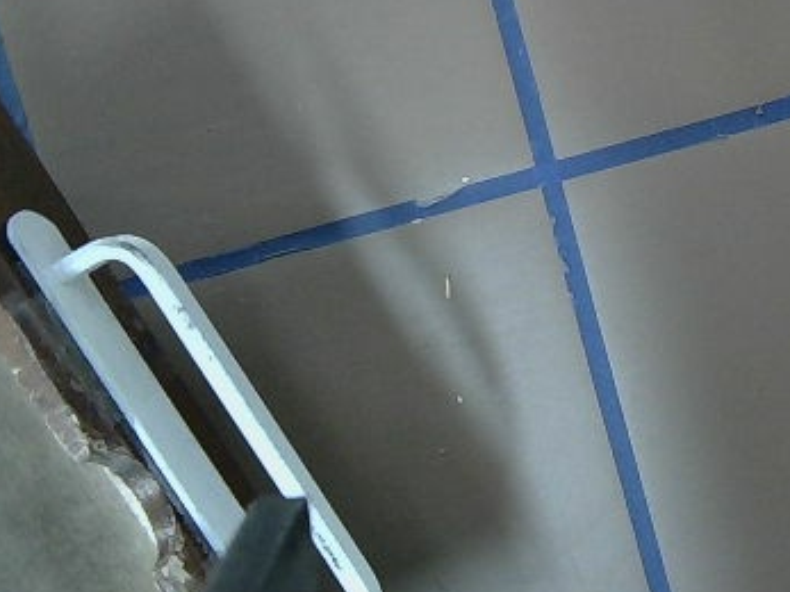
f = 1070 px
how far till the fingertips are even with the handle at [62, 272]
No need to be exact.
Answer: 21 cm more.
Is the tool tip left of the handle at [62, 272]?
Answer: no
